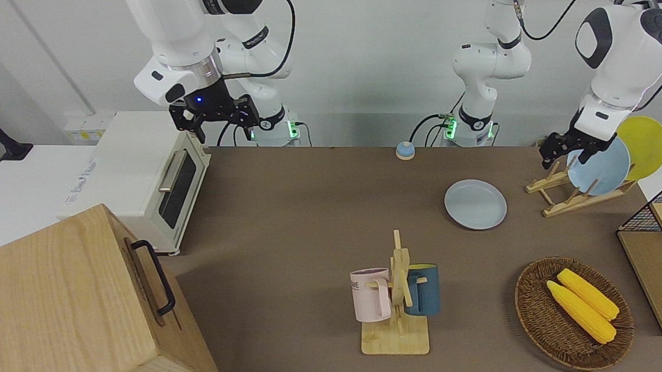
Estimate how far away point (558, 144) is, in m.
0.754
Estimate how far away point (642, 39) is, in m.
0.559
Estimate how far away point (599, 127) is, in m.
0.651
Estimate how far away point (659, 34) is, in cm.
54.8
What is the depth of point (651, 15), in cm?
55.9
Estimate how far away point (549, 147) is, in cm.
77.5
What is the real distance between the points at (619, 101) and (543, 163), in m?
0.214
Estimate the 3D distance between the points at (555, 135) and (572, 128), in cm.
3.5
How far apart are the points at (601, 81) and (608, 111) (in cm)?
5.5
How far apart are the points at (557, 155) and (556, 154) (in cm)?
0.2
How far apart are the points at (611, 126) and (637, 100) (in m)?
0.062
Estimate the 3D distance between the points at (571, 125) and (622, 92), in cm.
12.9
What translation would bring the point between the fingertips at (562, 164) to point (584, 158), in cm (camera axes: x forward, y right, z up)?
-1.2, 4.5, 1.2
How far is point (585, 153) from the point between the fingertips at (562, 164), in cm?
5.1
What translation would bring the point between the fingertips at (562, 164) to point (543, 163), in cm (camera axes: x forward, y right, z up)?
-2.1, -5.4, 0.0
